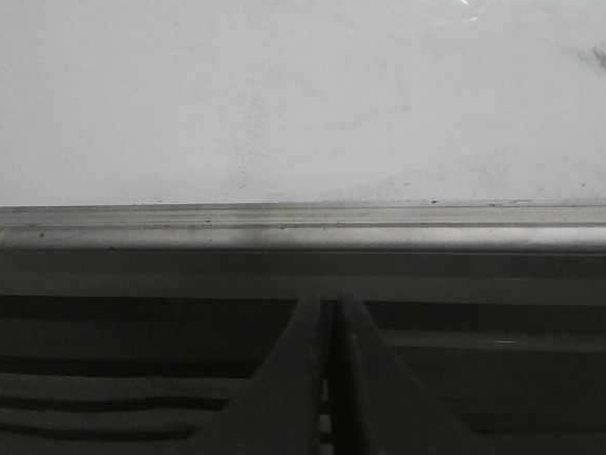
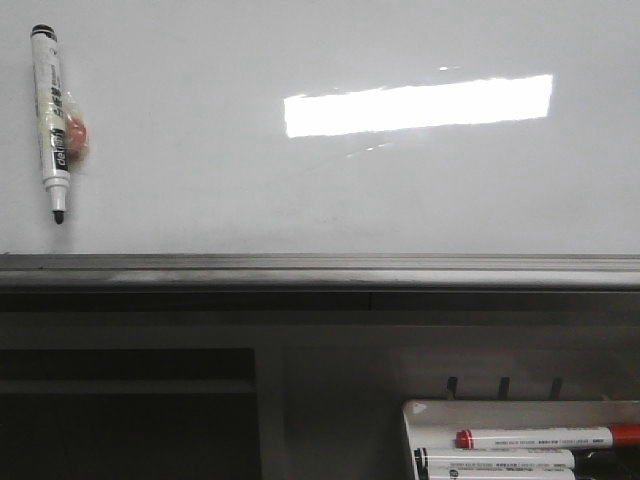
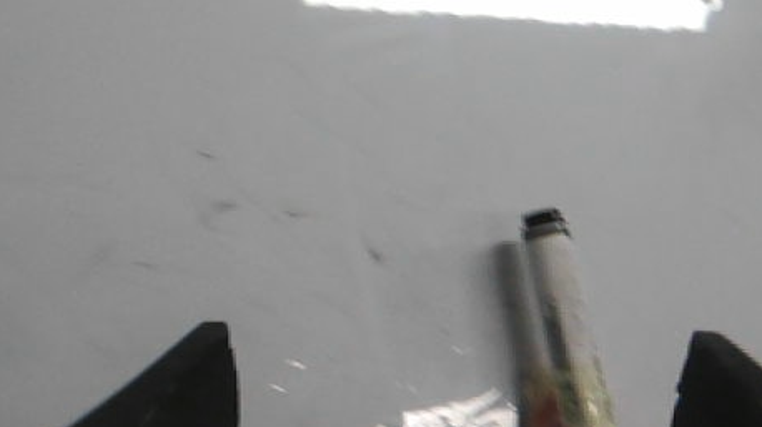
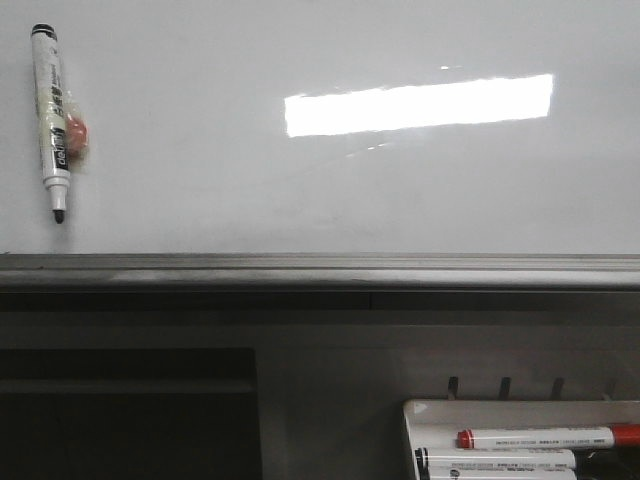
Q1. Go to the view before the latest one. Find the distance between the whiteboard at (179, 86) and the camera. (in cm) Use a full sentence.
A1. The whiteboard at (179, 86) is at a depth of 25.8cm.

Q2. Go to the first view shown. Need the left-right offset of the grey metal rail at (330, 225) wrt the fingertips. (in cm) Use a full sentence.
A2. To line the gripper up with the grey metal rail at (330, 225), it needs to move 0.2cm right.

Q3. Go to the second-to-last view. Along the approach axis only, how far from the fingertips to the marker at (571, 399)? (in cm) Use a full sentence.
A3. Only counting the approach direction, the marker at (571, 399) is forward of the fingertip plane by 11.7cm.

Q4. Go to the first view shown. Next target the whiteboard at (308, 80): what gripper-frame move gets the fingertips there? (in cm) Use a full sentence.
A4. Your fingertips get to the whiteboard at (308, 80) if you move the hand 0.7cm left, 3.7cm up and 12.2cm forward.

